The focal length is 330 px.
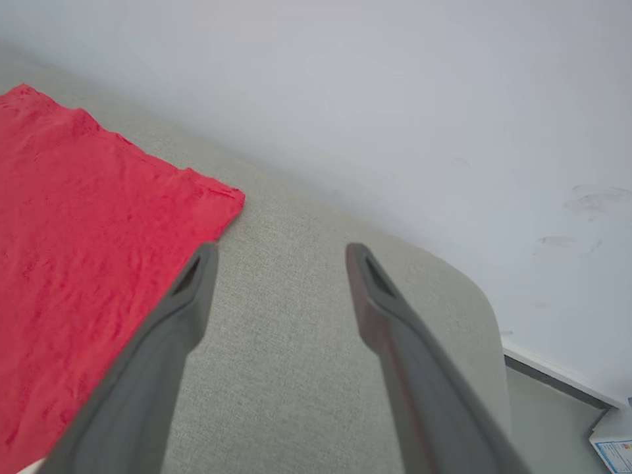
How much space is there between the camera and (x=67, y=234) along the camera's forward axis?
27.7 cm

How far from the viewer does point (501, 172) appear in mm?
511

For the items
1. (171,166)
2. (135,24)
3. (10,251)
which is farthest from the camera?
(135,24)

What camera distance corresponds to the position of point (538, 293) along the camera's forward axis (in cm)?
66.2

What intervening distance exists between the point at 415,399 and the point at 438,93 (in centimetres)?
47.4

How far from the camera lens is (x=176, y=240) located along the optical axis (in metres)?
0.318

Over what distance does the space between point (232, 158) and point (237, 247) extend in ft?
0.551

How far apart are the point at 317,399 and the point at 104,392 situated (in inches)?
10.18

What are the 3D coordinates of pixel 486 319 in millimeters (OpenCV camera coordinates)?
(221, 108, 446)

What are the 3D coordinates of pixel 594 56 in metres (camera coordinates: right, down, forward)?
(0.320, -0.208, 0.390)

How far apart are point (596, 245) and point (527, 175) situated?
0.184m

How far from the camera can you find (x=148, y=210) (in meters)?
0.326

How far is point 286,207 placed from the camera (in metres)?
0.416

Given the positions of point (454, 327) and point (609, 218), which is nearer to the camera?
point (454, 327)

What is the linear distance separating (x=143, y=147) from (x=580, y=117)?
56.1cm

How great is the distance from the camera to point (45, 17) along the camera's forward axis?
0.499 metres

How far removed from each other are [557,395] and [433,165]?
0.752 m

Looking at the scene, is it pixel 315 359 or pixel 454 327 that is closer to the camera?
pixel 315 359

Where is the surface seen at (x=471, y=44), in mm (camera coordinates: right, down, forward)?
(188, -235, 407)

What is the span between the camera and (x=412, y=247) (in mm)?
486

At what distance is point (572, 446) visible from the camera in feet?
2.603

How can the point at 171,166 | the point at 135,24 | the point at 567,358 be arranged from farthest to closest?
the point at 567,358
the point at 135,24
the point at 171,166

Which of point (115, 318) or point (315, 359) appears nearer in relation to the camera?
point (115, 318)
